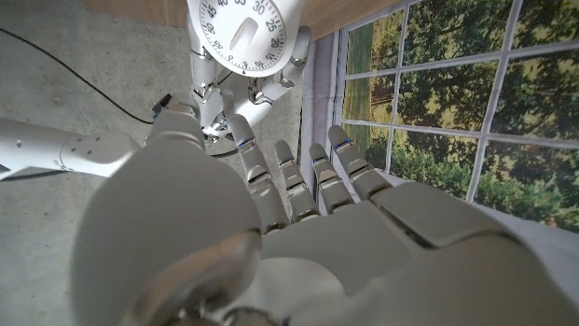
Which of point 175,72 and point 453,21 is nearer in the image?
point 453,21

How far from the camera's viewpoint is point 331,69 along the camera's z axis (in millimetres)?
761

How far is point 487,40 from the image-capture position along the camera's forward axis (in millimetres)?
385

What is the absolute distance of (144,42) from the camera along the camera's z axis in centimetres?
73.4

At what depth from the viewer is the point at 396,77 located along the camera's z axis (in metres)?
0.542

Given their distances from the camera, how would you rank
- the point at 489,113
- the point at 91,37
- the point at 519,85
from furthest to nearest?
the point at 91,37 → the point at 489,113 → the point at 519,85

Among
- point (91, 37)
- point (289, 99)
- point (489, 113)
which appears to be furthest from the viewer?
point (289, 99)

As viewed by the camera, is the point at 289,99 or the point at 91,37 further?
the point at 289,99

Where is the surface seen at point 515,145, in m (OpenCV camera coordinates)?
(0.391, -0.028, 0.365)

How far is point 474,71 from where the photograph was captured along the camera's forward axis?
1.328ft

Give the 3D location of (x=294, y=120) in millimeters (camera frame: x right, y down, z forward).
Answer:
(22, -190, 1035)

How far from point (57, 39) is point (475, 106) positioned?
113.9 cm

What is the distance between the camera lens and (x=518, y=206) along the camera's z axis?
1.211 feet

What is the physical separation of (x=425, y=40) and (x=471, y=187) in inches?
12.11

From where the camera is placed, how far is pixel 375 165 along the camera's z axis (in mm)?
629

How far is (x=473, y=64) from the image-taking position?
0.406 metres

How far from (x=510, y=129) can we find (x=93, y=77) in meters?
1.119

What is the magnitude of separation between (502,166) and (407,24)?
34.8 centimetres

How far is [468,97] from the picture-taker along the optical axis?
41.6cm

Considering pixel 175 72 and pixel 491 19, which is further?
pixel 175 72

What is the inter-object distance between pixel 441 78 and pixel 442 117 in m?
0.075

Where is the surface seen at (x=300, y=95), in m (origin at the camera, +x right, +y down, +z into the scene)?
(0.053, -0.299, 1.017)

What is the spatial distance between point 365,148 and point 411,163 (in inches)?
5.86
